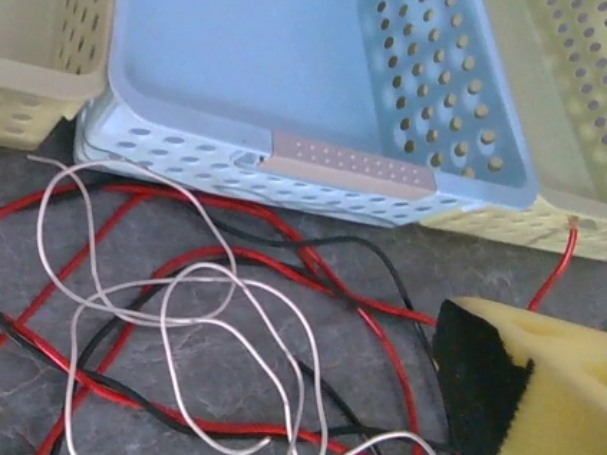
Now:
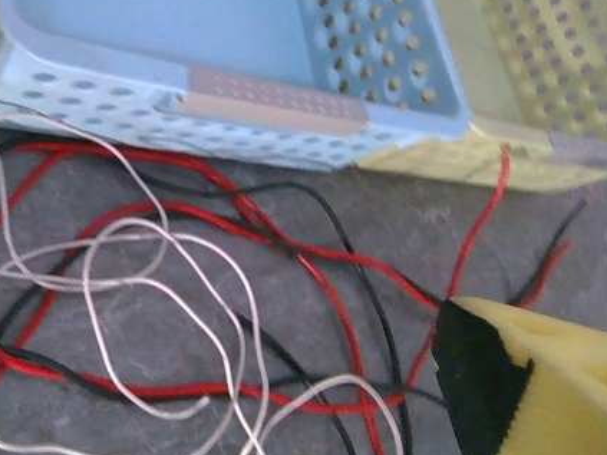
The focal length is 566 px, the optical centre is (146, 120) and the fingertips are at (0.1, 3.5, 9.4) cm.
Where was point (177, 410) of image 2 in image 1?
[238, 448]
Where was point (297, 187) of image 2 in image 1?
[360, 242]
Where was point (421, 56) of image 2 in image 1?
[489, 125]
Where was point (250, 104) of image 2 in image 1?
[325, 167]
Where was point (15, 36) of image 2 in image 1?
[124, 99]
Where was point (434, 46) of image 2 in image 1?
[502, 115]
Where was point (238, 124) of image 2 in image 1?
[311, 182]
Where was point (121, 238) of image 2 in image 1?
[193, 280]
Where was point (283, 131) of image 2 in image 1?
[352, 191]
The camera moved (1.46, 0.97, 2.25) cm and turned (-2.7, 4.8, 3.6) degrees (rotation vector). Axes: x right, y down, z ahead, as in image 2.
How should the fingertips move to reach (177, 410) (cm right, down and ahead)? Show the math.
Same point in image 1: (238, 448)
Lens distortion: small
With the camera's turn undone = (238, 448) rotated by (2.7, -4.8, -3.6) degrees = (207, 405)
Parallax in x = 207 - 177 = 30 px
Pixels from centre = 207 - 146 = 61 px
Depth = (focal length · move right - pixels from centre · move ahead) / parallax = (566 · 1.46 - 61 · 2.25) / 30 = (826.36 - 137.25) / 30 = 689.11 / 30 = 23.0 cm
Right of the camera = (x - centre x) · depth / focal length = (177 - 146) · 23.0 / 566 = 1.3 cm
Down from the camera = (y - centre y) · depth / focal length = (410 - 120) · 23.0 / 566 = 11.8 cm
From the fingertips = (right, down, depth) - fingertips = (1.3, 11.8, 23.0) - (0.1, 3.5, 9.4) = (1.2, 8.3, 13.6) cm
If I closed now, would that point be between the fingertips? no
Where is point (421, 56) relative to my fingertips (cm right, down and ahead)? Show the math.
Same point in image 1: (489, 125)
Lens distortion: small
With the camera's turn undone = (489, 125) rotated by (2.7, -4.8, -3.6) degrees = (426, 80)
Parallax in y = 80 - 56 = 24 px
Pixels from centre = 80 - 120 = -40 px
Depth = (focal length · move down - pixels from centre · move ahead) / parallax = (566 · 0.97 - (-40) · 2.25) / 24 = (549.02 - (-90)) / 24 = 639.02 / 24 = 26.6 cm
Right of the camera = (x - centre x) · depth / focal length = (421 - 146) · 26.6 / 566 = 12.9 cm
Down from the camera = (y - centre y) · depth / focal length = (56 - 120) · 26.6 / 566 = -3.0 cm
From the fingertips = (right, down, depth) - fingertips = (12.9, -3.0, 26.6) - (0.1, 3.5, 9.4) = (12.8, -6.5, 17.2) cm
If I closed now, would that point be between the fingertips? no
